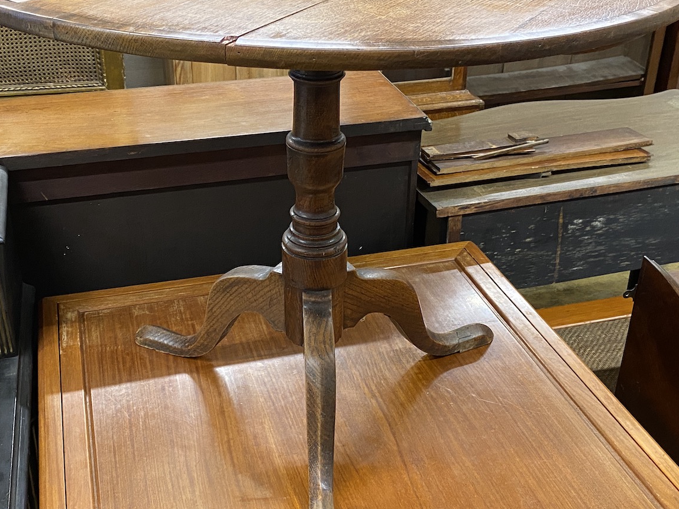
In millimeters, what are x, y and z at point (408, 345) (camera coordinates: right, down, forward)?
(136, 178, 1632)

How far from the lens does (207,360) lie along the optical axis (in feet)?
5.15

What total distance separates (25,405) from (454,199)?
994 mm

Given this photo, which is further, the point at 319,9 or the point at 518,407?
the point at 518,407

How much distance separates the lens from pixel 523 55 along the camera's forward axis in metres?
0.85

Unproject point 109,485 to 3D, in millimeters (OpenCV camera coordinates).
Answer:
(-352, 354, 1266)

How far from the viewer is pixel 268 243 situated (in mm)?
1791

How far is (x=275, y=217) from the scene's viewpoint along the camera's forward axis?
1.77m

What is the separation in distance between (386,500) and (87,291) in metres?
0.80

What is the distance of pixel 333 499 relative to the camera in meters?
1.23

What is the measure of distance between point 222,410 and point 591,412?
25.1 inches

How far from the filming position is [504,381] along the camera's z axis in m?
1.52

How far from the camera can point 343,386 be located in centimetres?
152

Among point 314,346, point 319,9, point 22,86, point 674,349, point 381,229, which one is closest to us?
point 319,9

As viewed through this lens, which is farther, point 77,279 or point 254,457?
point 77,279

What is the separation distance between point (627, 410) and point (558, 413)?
0.16 metres

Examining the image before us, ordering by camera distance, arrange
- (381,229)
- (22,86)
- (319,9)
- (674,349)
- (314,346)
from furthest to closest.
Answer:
(22,86) → (381,229) → (674,349) → (314,346) → (319,9)

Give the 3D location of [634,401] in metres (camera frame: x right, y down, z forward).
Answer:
(0.61, 0.30, 1.72)

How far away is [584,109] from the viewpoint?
89.5 inches

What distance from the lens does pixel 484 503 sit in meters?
1.25

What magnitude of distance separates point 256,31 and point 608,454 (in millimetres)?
912

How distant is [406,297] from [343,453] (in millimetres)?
295

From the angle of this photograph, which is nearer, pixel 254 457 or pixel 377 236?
pixel 254 457
